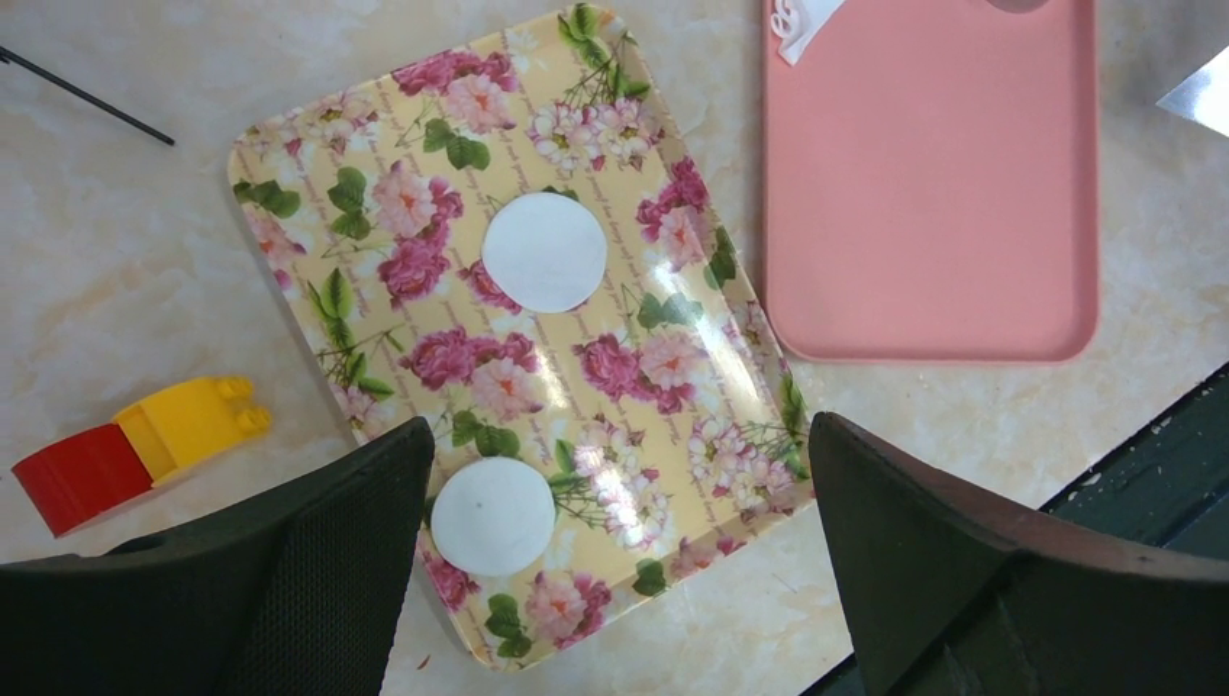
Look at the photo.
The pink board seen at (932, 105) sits 0.379 meters from the camera.
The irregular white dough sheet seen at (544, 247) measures 0.064 meters across.
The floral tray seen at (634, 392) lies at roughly 0.338 meters from the camera.
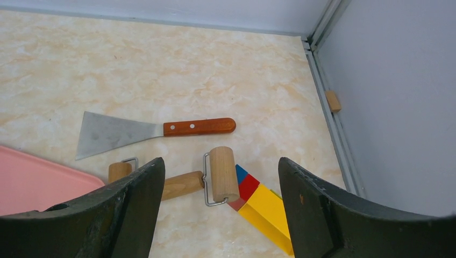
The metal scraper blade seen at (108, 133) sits 0.360 meters from the camera.
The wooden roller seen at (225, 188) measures 0.028 meters across.
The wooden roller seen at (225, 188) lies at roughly 0.250 meters from the camera.
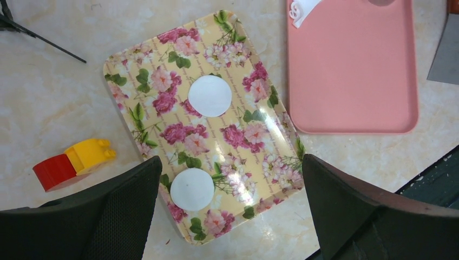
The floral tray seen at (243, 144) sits 0.352 meters from the camera.
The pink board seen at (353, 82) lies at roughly 0.383 meters from the camera.
